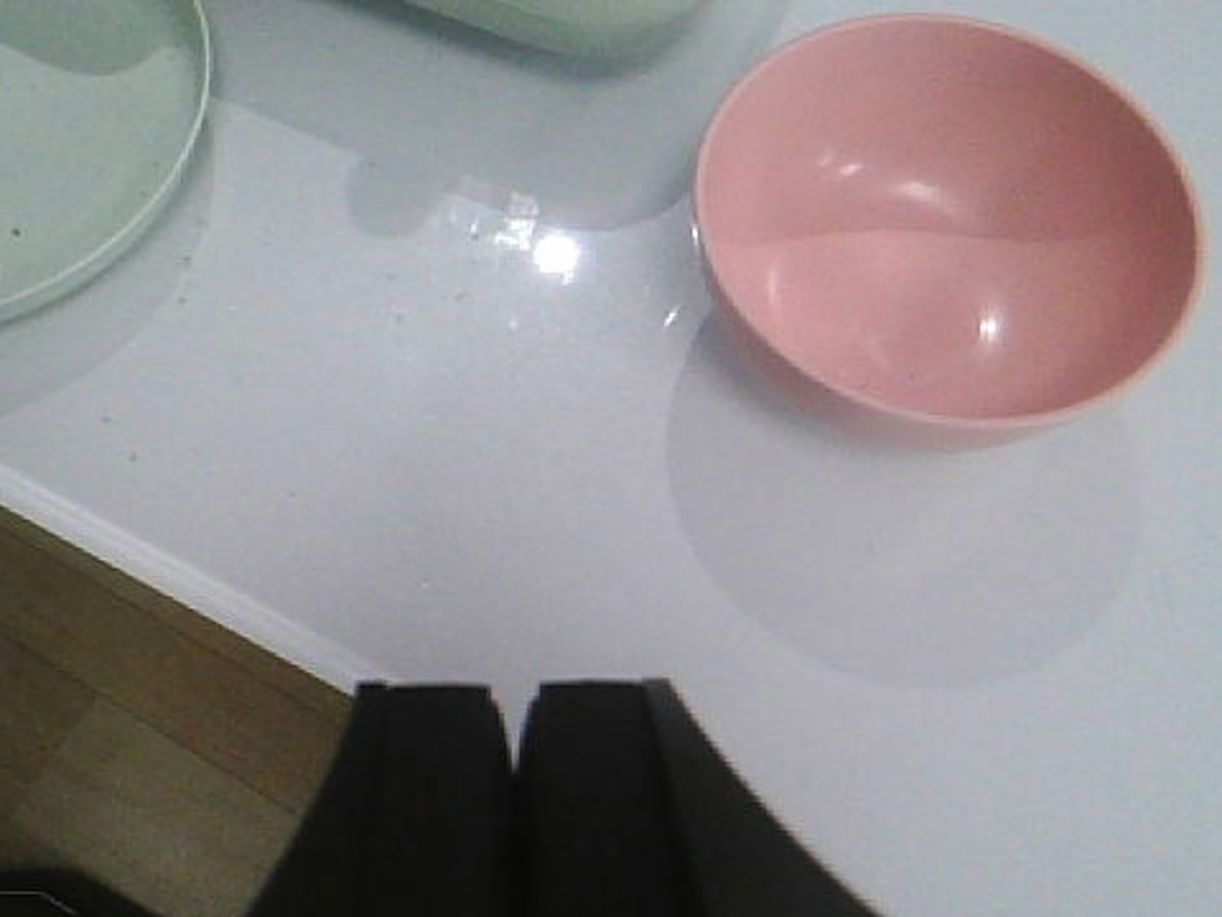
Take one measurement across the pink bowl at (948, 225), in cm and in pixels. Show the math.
True size ≈ 13.5 cm
Opposite edges: (696, 198), (1201, 248)
Apparent size = √((1201 - 696)² + (248 - 198)²) = 507 px
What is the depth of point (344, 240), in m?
0.404
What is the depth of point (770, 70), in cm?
35.2
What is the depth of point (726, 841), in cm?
8.5
